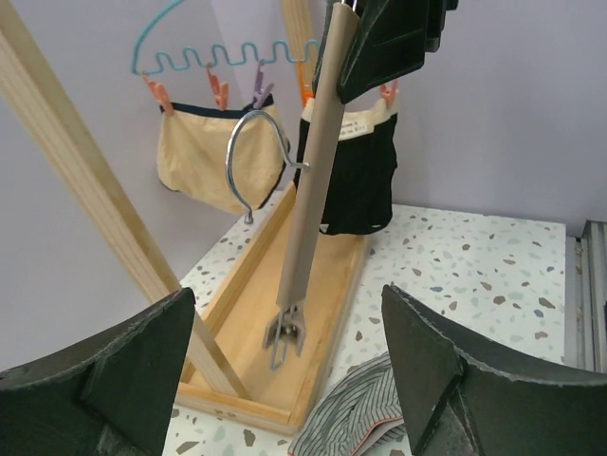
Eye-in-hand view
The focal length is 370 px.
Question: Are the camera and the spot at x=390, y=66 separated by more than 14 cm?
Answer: Yes

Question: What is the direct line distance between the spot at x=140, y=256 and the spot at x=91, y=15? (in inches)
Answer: 17.8 in

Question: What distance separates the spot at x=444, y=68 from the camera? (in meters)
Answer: 0.636 m

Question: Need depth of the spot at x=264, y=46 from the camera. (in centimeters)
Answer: 77.9 cm

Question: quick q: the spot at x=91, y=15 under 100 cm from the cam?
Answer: Yes

